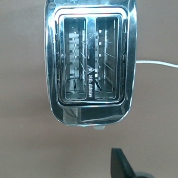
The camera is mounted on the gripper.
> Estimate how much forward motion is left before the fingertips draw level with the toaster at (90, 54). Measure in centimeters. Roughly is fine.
18
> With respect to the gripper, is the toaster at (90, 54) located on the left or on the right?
right
